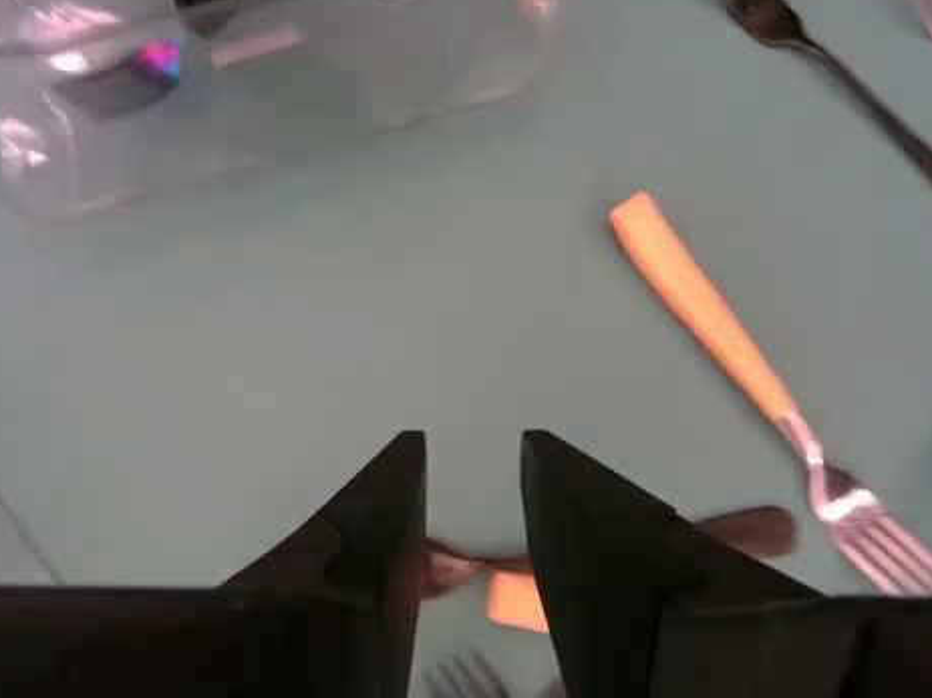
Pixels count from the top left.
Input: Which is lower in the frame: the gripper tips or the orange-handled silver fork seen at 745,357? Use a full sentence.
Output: In the frame, the gripper tips appear lower than the orange-handled silver fork seen at 745,357.
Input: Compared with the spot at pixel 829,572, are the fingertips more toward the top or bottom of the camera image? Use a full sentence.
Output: The fingertips are closer to the top edge than the spot at pixel 829,572.
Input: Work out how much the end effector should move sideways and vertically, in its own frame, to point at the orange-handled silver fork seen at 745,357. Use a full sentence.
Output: In the tool frame, pointing the fingers straight at the orange-handled silver fork seen at 745,357 calls for a shift of 5.0 in to the right and 1.6 in down.
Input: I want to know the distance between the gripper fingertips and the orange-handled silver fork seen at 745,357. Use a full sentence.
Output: The gap from the gripper tips to the orange-handled silver fork seen at 745,357 is around 7.9 in.
